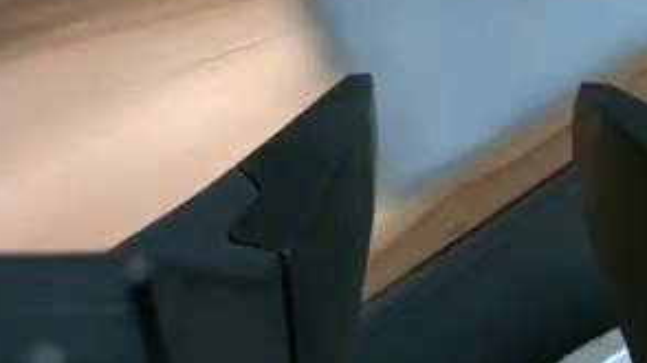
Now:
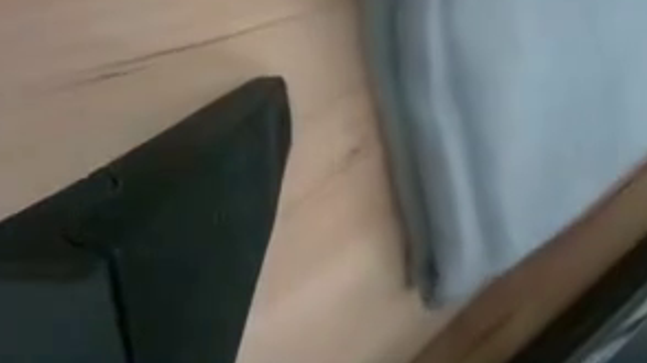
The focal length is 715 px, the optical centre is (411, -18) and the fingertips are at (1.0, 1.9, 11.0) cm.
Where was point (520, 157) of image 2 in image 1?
[432, 106]
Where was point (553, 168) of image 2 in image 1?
[464, 109]
